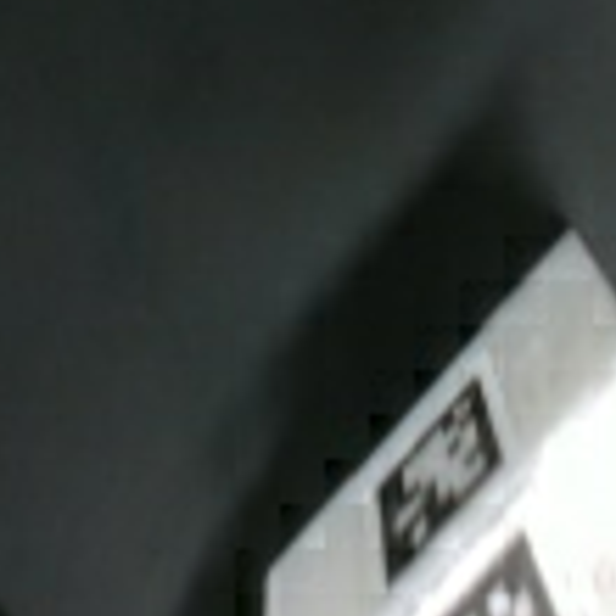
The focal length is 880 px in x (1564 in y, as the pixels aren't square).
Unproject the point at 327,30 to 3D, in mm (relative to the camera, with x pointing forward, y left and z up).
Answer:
(139, -3, 25)

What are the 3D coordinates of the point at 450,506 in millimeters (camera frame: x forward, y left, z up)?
(127, -20, -16)

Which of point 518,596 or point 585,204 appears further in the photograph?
point 585,204

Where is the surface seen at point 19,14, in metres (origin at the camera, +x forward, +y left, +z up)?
(0.138, 0.045, 0.026)

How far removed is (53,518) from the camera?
0.15m

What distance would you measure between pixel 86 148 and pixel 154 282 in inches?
0.63

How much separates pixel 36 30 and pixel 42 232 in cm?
1.8

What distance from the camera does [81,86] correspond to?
140 mm

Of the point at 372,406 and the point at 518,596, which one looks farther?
the point at 372,406

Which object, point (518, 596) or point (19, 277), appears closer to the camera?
point (518, 596)

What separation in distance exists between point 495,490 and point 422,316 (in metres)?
0.03

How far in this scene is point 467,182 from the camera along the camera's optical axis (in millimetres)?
143

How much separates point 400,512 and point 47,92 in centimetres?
6.6

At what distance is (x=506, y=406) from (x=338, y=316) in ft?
0.10

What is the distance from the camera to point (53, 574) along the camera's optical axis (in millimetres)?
152

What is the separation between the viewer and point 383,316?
147mm

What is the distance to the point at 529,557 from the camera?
121 mm

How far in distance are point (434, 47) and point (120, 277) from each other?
5.5 centimetres

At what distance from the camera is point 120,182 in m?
0.14

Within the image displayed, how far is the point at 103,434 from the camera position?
149mm

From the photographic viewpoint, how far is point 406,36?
0.458 feet
